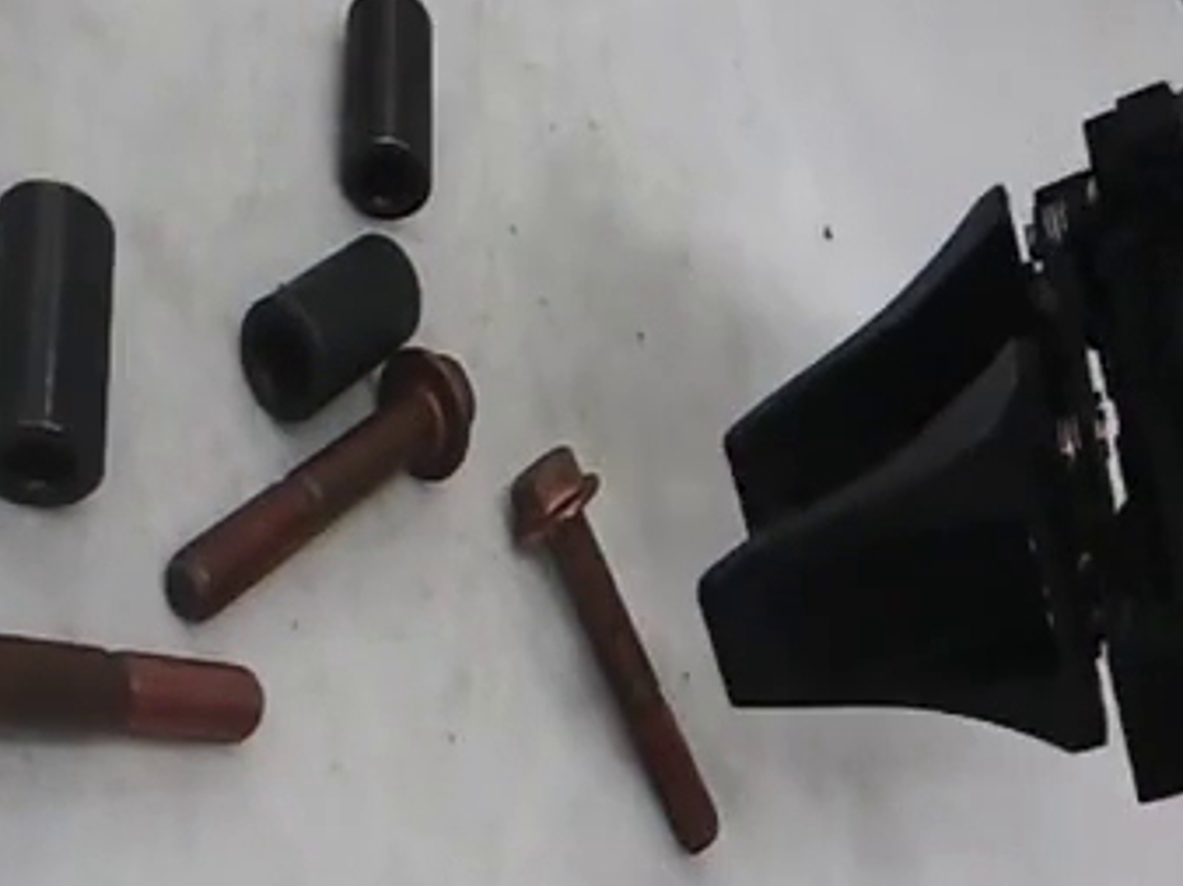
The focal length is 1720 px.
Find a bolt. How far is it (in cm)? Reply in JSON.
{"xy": [554, 495], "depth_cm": 26.5}
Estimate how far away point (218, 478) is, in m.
0.224
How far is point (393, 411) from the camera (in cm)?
24.6
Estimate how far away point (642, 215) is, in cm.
35.4
